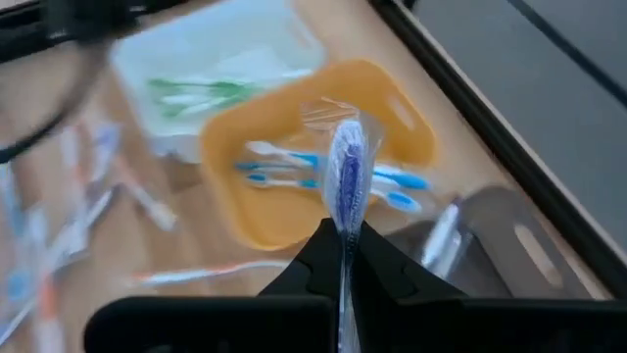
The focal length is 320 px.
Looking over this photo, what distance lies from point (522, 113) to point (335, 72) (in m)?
1.247

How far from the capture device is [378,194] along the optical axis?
0.287m

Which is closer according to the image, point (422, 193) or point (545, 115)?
point (422, 193)

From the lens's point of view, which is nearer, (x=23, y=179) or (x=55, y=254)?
(x=55, y=254)

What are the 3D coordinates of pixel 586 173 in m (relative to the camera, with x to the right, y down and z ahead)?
(1.013, -0.017, 1.167)

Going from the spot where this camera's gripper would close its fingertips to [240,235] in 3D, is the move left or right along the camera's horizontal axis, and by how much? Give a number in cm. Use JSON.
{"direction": "left", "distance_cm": 8.0}

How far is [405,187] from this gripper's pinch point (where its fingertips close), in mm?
186

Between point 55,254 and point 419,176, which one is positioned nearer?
point 419,176

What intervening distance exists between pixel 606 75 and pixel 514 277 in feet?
5.094

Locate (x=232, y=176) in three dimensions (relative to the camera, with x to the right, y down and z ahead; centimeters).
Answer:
(-8.8, -0.1, 34.7)

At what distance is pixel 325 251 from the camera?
7.8 cm

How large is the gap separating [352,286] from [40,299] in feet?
1.213

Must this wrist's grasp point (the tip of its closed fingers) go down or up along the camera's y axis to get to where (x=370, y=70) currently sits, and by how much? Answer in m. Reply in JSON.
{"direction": "up", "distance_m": 0.132}

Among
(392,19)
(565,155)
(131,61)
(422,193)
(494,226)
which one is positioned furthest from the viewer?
(565,155)

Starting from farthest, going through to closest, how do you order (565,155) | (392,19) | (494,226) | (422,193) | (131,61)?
1. (565,155)
2. (392,19)
3. (131,61)
4. (494,226)
5. (422,193)

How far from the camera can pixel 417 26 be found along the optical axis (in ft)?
1.476

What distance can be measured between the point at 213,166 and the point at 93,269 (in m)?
0.168

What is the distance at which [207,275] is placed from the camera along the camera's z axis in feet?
1.037

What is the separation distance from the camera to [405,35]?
44.5 cm

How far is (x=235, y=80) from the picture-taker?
381mm

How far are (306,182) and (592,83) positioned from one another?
159.2 centimetres

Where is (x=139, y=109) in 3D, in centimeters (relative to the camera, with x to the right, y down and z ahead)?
(-18.8, -7.4, 34.1)

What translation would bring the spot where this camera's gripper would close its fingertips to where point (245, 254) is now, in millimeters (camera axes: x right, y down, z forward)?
(-82, 62, 222)

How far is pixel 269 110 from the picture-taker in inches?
13.07

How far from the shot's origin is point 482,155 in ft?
1.244

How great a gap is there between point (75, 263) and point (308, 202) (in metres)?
0.249

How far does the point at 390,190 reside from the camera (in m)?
0.284
